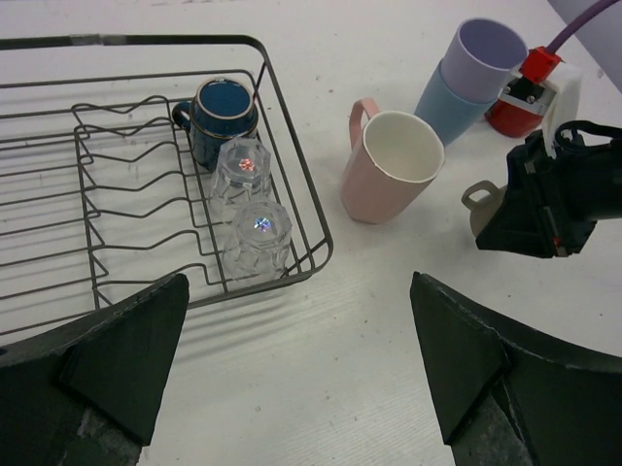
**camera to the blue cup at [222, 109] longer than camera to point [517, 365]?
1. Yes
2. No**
1

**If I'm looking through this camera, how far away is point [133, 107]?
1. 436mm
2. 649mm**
1

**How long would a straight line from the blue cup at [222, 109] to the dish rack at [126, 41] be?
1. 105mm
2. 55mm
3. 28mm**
1

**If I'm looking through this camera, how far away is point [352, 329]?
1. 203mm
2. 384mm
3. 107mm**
2

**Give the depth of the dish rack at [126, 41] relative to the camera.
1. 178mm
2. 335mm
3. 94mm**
2

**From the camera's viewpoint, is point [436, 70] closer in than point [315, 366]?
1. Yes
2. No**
2

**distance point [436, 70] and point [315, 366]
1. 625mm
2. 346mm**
2

